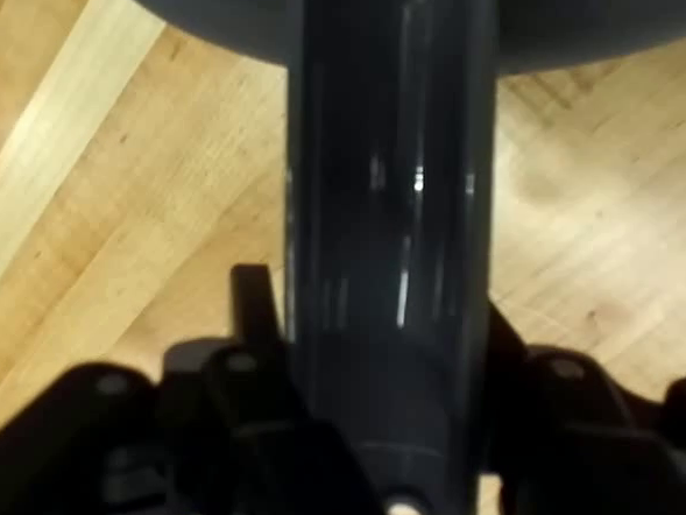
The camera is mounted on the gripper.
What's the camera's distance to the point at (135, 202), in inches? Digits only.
11.3
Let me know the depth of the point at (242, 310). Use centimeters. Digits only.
14.4
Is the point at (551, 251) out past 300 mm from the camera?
No.
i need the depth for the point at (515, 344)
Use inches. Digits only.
5.7
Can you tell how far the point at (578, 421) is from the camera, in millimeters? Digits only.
117
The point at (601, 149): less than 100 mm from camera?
No.
